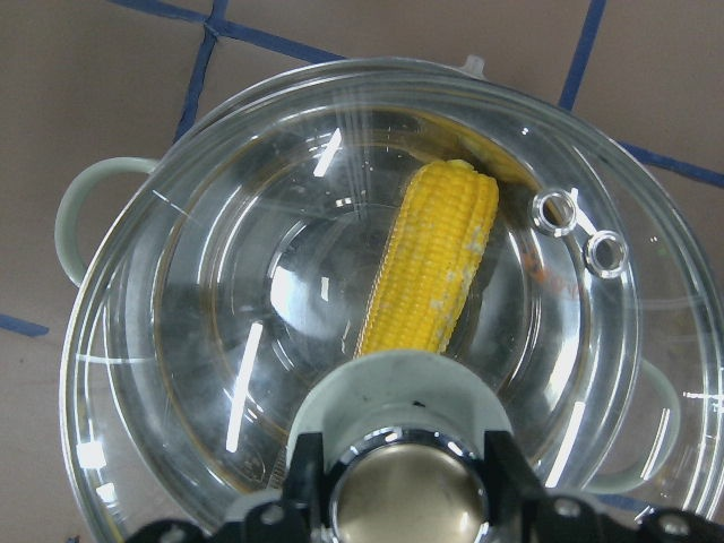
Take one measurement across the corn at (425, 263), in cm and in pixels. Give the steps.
Actual span ≈ 4.8 cm
Edge pixels: (386, 250), (472, 279)
Span in pixels = √((472 − 386)² + (279 − 250)²) = 91 px
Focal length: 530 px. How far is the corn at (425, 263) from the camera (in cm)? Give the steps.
Depth = focal length × actual span / span in pixels = 530 × 4.8 / 91 = 28.0 cm
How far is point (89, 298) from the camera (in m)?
0.179
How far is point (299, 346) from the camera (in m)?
0.285
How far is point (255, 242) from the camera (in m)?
0.256
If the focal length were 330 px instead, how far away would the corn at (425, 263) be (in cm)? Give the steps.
Depth = focal length × actual span / span in pixels = 330 × 4.8 / 91 = 17.4 cm
